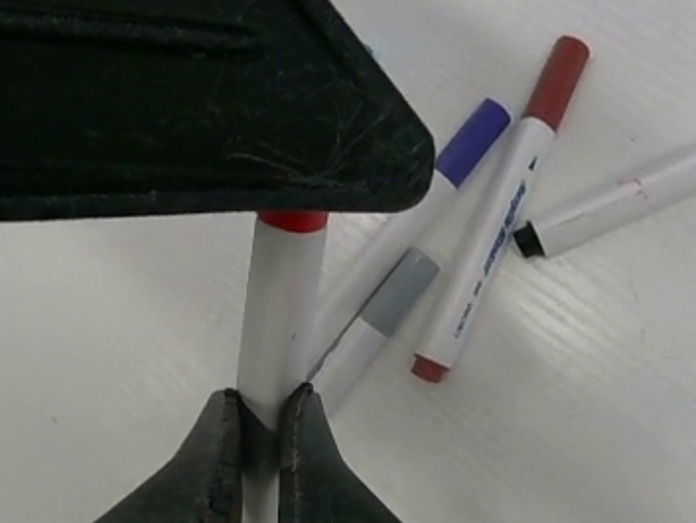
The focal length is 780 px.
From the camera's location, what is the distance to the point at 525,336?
10.01 inches

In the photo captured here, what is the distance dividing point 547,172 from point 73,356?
0.193 metres

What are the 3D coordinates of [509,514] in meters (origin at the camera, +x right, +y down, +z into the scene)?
(0.051, 0.080, 0.244)

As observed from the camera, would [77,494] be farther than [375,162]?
Yes

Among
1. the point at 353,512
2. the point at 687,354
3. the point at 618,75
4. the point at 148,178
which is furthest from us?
the point at 618,75

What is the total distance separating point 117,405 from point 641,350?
0.622ft

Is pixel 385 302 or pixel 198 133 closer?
pixel 198 133

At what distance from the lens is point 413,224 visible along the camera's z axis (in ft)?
0.881

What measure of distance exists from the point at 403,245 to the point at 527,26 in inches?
3.40

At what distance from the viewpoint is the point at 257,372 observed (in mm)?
137

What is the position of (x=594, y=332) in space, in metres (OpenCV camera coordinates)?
(0.077, 0.022, 0.248)

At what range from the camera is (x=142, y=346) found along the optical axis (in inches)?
11.73

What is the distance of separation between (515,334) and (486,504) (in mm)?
55

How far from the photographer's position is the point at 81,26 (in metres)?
0.099

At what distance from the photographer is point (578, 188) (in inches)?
10.21

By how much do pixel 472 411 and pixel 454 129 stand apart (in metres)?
0.097

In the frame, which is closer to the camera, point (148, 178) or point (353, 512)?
point (353, 512)

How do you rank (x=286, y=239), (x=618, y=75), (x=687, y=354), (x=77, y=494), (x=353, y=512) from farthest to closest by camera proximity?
(x=77, y=494) > (x=618, y=75) > (x=687, y=354) > (x=286, y=239) > (x=353, y=512)

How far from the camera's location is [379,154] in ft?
0.392

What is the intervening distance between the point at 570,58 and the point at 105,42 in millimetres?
195

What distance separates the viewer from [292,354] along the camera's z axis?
137mm

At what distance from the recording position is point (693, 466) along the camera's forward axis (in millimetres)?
232

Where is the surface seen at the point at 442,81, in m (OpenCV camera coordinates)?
(0.033, -0.063, 0.281)
